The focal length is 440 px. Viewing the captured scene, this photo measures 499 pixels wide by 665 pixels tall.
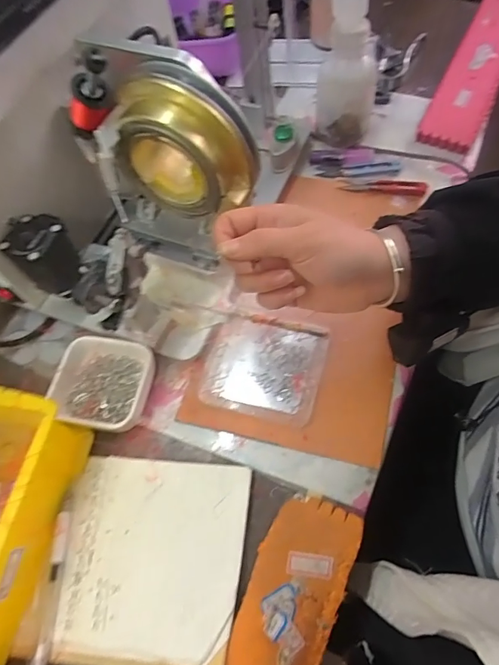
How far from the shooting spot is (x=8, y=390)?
355 mm

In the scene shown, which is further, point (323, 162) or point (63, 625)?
point (323, 162)

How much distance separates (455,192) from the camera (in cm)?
33.7

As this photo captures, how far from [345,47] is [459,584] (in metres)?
0.506

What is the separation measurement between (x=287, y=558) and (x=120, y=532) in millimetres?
138

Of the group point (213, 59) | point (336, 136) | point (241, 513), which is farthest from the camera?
point (213, 59)

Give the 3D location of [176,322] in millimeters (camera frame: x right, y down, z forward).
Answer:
(-69, -9, 424)

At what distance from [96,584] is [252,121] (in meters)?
0.501

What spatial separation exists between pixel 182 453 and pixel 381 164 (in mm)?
403

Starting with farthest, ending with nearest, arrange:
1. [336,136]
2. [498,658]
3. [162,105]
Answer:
[336,136], [162,105], [498,658]

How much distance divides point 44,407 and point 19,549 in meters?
0.104

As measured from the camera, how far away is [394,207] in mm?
495

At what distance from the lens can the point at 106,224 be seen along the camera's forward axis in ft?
1.556

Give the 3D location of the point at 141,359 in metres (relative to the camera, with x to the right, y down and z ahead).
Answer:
(-0.102, 0.026, 0.425)

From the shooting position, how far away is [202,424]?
1.313 ft

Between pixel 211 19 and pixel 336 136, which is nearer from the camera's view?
pixel 336 136

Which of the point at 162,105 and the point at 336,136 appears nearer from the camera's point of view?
the point at 162,105

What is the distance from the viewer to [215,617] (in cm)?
31.7

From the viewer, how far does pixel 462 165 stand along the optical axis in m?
0.525

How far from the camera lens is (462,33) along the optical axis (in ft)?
2.070

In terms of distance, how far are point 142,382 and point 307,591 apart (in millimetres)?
223

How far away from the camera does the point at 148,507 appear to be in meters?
0.365

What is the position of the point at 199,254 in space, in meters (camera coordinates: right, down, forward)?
(-0.050, -0.079, 0.452)
